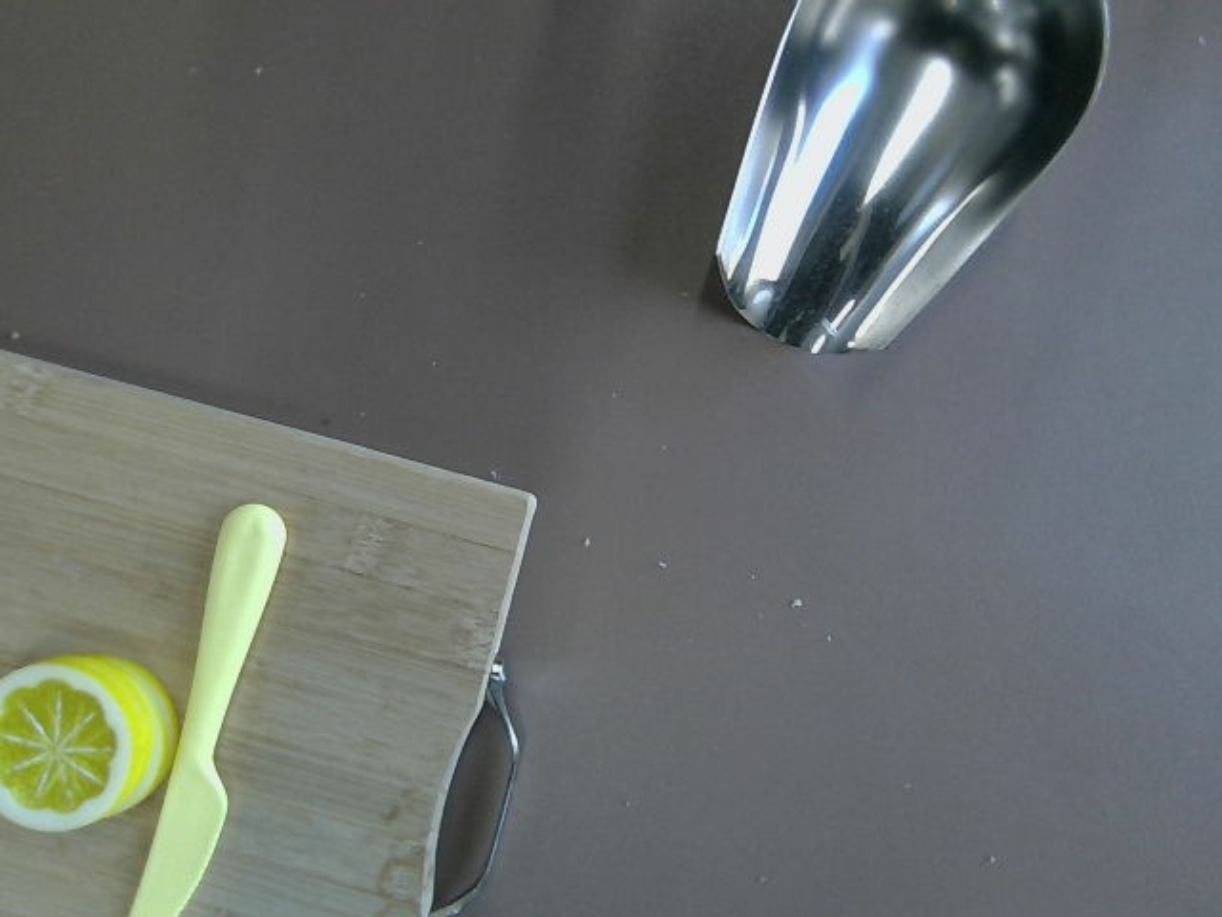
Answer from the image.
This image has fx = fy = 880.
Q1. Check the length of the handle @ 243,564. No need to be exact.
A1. around 4 inches

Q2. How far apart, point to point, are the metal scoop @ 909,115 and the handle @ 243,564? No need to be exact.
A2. roughly 11 inches

